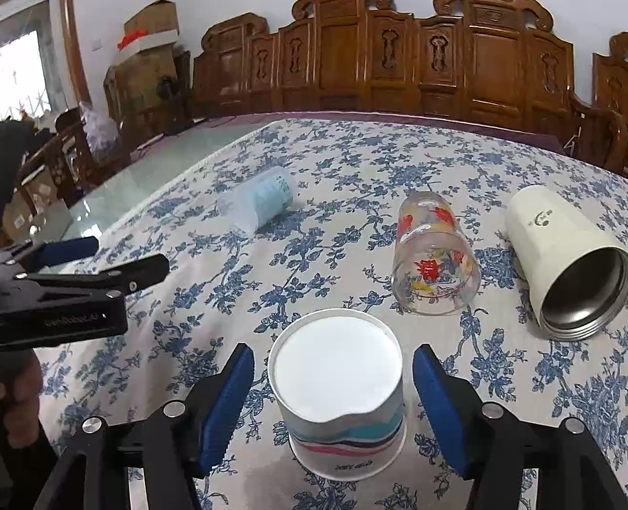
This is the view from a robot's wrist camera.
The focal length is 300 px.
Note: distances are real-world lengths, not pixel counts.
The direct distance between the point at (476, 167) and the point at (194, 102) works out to 194 cm.
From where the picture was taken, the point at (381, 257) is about 28 cm away.
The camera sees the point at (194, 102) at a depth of 176 cm.
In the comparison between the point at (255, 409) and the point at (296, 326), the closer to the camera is the point at (296, 326).
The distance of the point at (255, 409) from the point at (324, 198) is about 28 cm.
